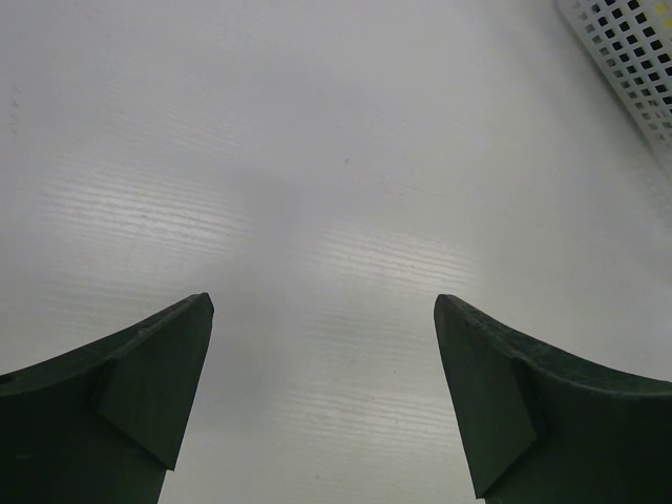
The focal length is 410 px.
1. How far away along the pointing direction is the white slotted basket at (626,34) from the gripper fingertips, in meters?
0.220 m.
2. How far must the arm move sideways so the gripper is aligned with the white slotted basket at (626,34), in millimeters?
Right: 209 mm.
